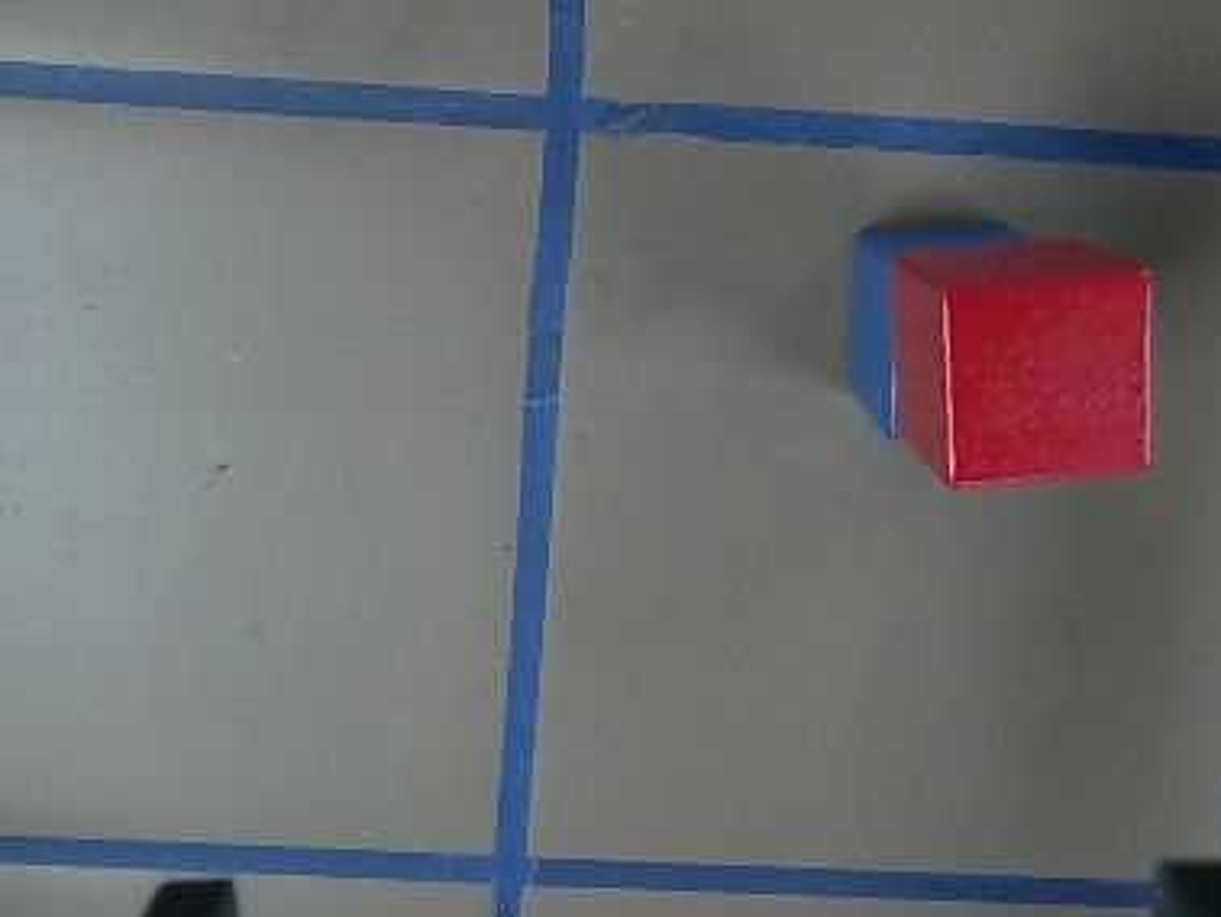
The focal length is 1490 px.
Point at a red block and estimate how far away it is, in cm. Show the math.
Position in the image: (1025, 337)
Edge pixels: (899, 369), (1148, 356)
Size in pixels = sqrt((1148 - 899)^2 + (369 - 356)^2) = 249 px
Actual size: about 6.0 cm
Depth = focal length * actual size / size in pixels = 1490 * 6.0 / 249 = 35.9 cm
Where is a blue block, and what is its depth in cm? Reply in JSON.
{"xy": [873, 360], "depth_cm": 41.5}
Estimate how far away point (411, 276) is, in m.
0.433
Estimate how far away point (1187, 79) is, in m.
0.429
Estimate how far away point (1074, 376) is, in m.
0.348
